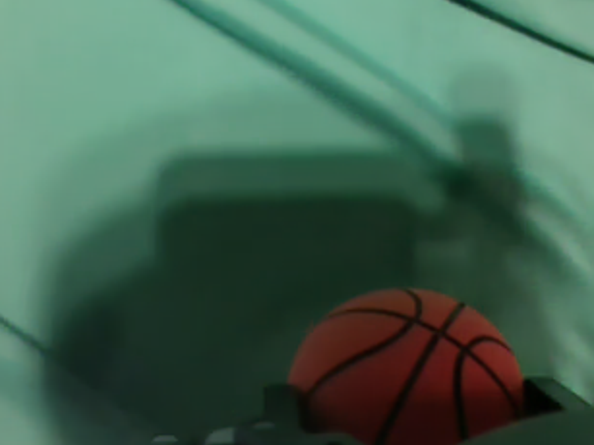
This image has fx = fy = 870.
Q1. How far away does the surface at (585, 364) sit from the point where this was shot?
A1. 38.3 cm

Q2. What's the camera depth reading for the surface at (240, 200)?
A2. 34.4 cm

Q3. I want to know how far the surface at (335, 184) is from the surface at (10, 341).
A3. 14.3 cm

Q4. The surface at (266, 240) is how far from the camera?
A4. 35.0 cm

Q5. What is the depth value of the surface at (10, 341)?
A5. 34.4 cm

